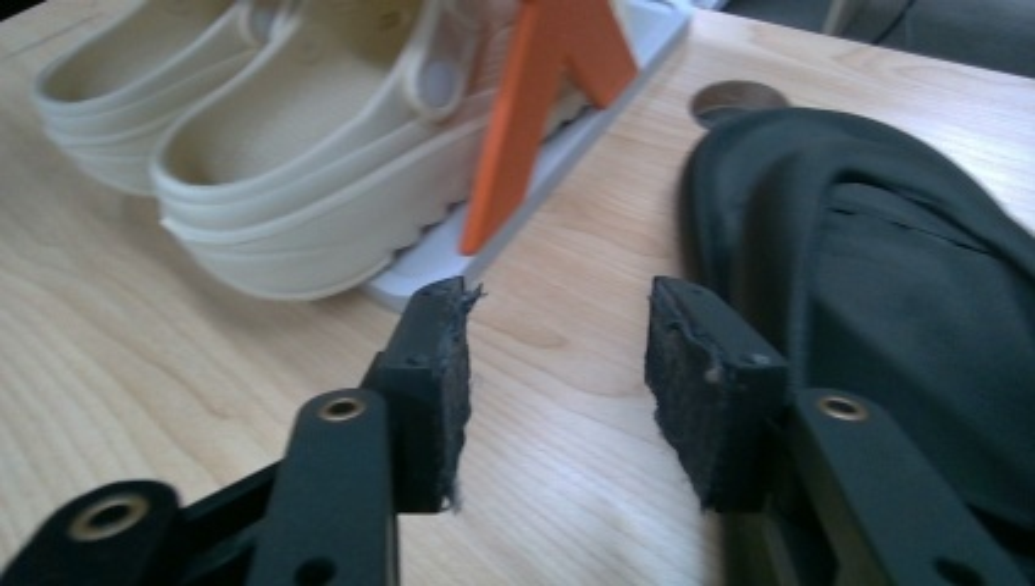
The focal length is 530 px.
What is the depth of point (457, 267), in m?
0.209
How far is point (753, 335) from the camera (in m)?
0.080
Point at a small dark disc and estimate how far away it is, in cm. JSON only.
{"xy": [733, 98], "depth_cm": 28.4}
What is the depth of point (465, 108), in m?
0.204
